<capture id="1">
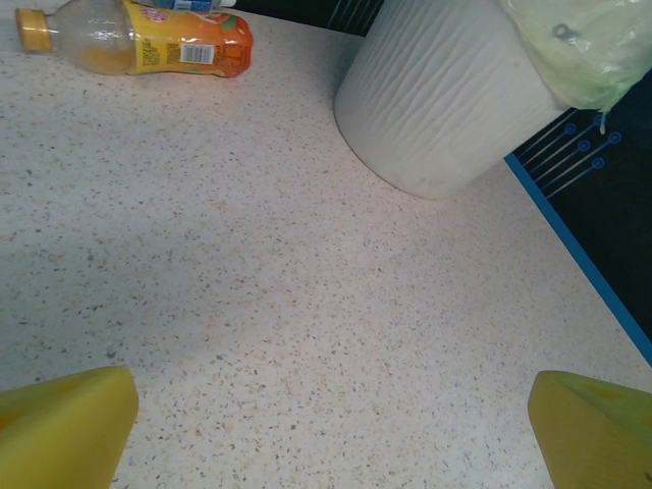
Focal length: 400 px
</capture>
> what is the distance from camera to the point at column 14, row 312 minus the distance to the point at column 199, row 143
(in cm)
That's about -14.0 cm.
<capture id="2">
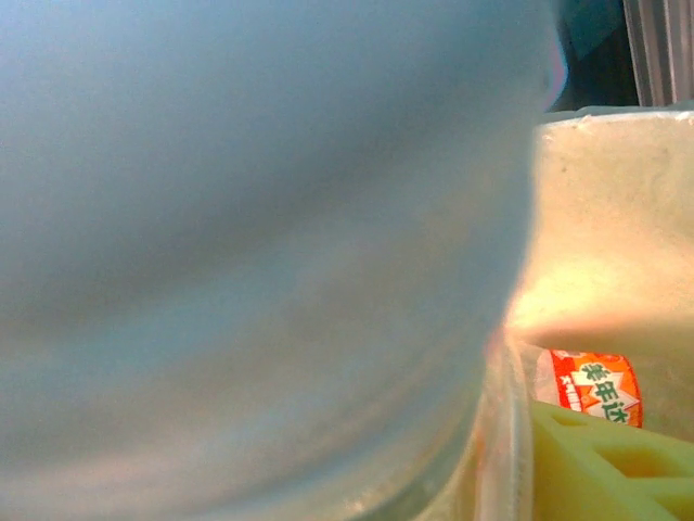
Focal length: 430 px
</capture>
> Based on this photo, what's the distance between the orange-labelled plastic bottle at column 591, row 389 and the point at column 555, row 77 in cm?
I'd say 23.1 cm.
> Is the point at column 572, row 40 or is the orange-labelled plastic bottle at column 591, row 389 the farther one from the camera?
Farther: the point at column 572, row 40
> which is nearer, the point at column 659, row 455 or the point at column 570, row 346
the point at column 659, row 455
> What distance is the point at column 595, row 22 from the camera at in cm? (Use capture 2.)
30.5 cm, roughly.
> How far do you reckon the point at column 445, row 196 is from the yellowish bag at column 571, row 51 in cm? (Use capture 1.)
The distance is about 23.0 cm.
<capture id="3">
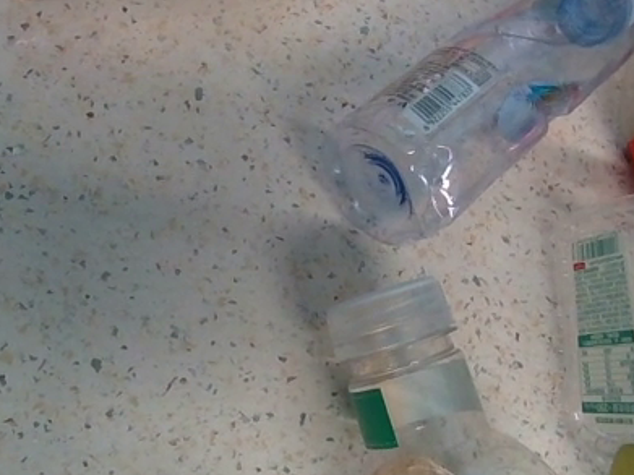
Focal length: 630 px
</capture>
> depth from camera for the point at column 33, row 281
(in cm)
It's about 19.4 cm away.
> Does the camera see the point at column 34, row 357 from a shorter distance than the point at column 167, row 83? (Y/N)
Y
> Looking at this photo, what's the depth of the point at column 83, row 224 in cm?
Estimated at 20.5 cm.
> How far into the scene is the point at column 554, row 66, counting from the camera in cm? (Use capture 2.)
The depth is 31.5 cm.
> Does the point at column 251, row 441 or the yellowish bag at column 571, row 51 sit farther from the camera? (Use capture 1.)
The yellowish bag at column 571, row 51 is farther.
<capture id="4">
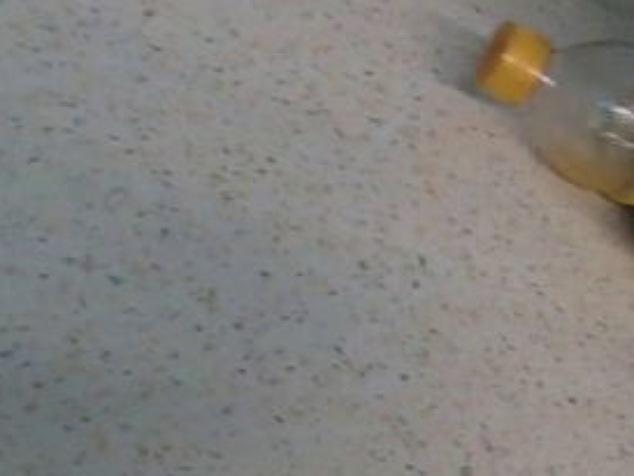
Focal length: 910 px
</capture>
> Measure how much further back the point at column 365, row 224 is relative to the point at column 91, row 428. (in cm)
It's 8.4 cm farther away.
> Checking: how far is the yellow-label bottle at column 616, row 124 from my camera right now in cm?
Its depth is about 38.1 cm.
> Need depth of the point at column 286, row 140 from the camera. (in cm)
35.2 cm from the camera.
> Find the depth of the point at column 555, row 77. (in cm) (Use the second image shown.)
The camera is 32.2 cm from the point at column 555, row 77.
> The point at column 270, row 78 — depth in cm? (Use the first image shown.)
About 49.5 cm.
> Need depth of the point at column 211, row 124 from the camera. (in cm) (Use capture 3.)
23.5 cm from the camera.
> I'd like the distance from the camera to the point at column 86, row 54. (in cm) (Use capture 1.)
The camera is 34.3 cm from the point at column 86, row 54.
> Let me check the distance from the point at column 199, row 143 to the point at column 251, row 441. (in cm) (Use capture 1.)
About 27.2 cm.
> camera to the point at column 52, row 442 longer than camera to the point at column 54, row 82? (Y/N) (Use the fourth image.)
N
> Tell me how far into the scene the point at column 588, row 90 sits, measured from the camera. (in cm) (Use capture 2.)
I'd say 34.3 cm.
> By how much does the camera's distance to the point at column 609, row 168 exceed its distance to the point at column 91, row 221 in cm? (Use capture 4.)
The point at column 609, row 168 is farther by 9.1 cm.
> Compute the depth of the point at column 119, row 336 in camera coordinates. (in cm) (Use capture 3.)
The depth is 20.1 cm.
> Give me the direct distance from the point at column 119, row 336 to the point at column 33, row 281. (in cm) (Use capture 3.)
Just about 3.2 cm.
